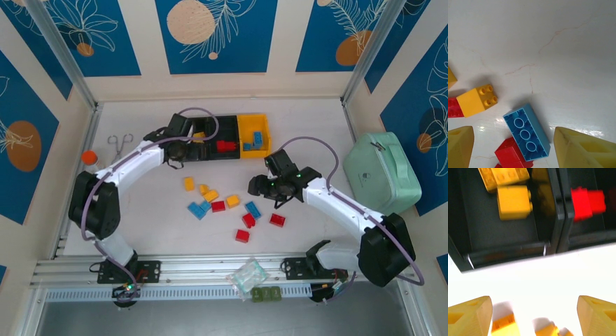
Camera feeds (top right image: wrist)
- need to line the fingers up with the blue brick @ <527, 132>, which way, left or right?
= right
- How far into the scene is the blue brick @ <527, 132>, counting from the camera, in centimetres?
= 17.1
